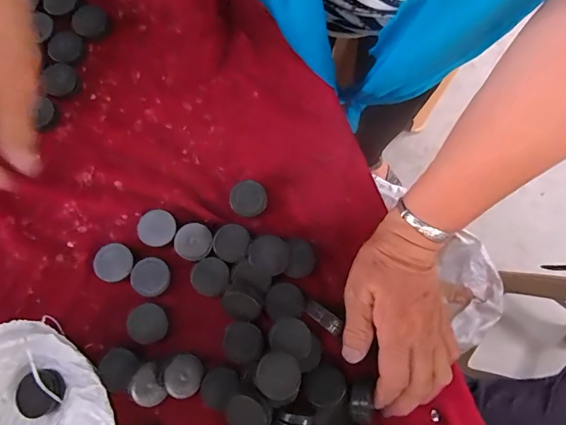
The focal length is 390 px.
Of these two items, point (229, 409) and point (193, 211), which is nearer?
point (229, 409)

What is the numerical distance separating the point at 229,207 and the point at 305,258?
0.081 meters

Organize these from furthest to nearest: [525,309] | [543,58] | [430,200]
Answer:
[525,309] > [430,200] > [543,58]

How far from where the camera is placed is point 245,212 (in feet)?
1.132

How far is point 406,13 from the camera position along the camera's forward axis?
270 millimetres

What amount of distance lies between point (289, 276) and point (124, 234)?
151mm

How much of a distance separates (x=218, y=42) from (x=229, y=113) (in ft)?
0.257

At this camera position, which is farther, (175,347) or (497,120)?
(175,347)

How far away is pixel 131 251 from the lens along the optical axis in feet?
1.073

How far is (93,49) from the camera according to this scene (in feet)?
1.211

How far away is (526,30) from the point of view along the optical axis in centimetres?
25.5

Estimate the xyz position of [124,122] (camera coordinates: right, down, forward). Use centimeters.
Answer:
(-15.3, -8.6, 36.3)

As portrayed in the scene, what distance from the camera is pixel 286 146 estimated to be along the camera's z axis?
0.368 m

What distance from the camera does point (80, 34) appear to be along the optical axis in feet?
1.198

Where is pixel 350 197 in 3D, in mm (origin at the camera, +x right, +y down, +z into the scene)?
(62, -14, 364)

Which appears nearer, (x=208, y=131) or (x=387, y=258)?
(x=387, y=258)

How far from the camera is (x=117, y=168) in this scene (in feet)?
1.153

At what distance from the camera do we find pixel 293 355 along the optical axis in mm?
306

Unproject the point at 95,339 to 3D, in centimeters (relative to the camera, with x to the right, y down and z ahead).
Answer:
(-15.7, 10.6, 31.8)

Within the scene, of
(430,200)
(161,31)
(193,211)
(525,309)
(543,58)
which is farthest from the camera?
(525,309)

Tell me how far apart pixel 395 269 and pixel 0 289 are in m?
0.330

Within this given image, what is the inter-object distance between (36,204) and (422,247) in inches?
13.13

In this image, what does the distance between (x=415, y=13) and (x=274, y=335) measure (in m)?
0.256
